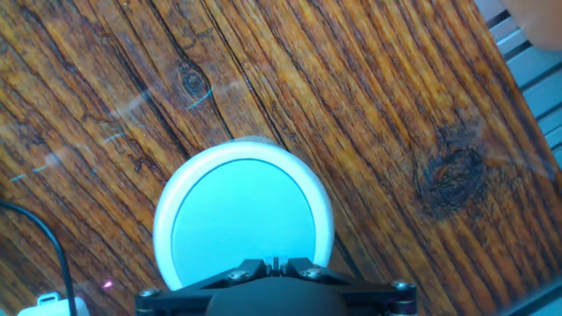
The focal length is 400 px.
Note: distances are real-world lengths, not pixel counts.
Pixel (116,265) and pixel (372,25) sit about 37.5 cm from each other.
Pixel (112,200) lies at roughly 42.4 cm from the camera.
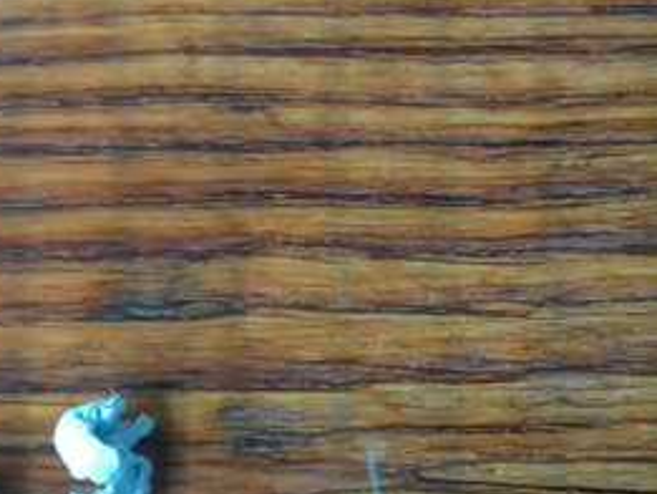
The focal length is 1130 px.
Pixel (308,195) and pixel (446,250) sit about 5.6 cm from each other.
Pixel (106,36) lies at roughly 43.8 cm from the camera.
